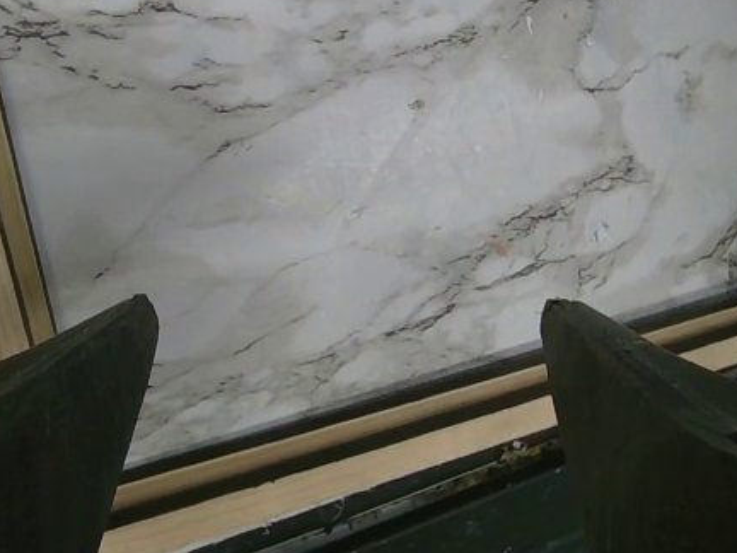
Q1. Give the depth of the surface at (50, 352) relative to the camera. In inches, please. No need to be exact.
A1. ~4 in

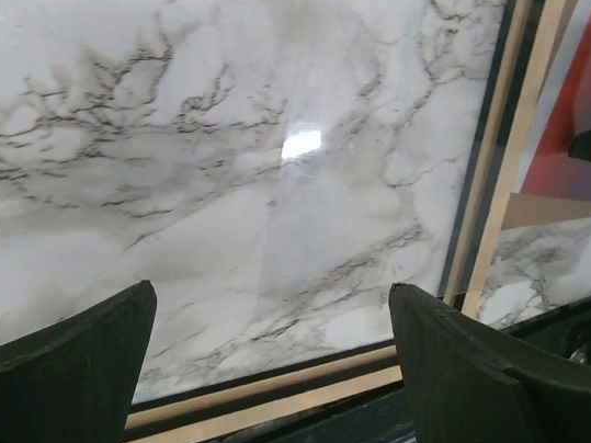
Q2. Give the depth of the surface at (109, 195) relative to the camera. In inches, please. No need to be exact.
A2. ~7 in

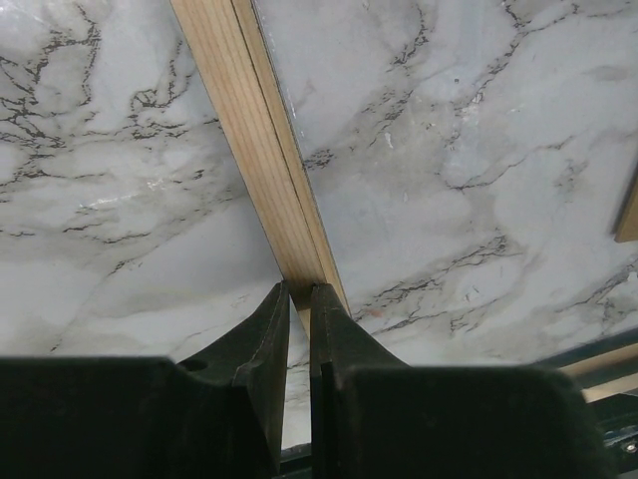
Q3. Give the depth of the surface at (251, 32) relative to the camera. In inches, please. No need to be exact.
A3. ~4 in

